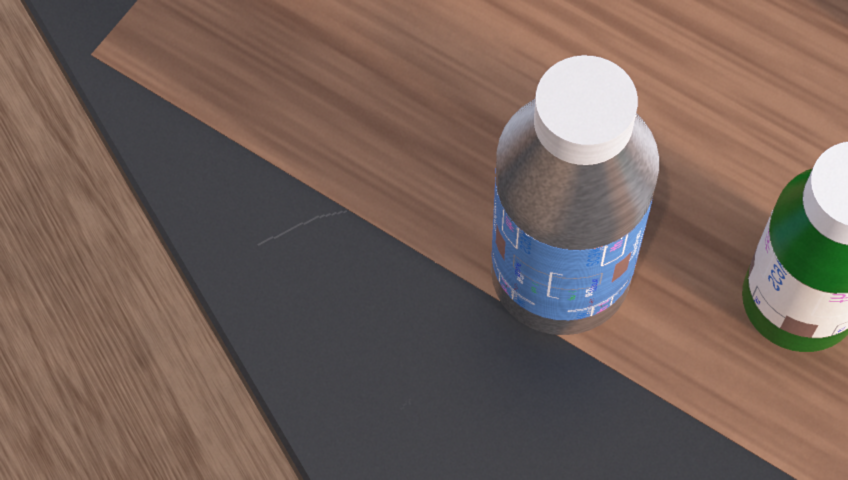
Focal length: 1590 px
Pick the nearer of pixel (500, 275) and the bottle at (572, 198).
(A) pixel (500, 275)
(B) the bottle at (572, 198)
B

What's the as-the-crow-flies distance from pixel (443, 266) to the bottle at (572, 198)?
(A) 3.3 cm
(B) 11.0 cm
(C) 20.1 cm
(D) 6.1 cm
B

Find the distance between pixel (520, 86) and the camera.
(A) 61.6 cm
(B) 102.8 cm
A

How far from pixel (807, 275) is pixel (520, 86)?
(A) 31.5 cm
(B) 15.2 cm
B

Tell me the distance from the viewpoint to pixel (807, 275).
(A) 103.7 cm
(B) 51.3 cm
B

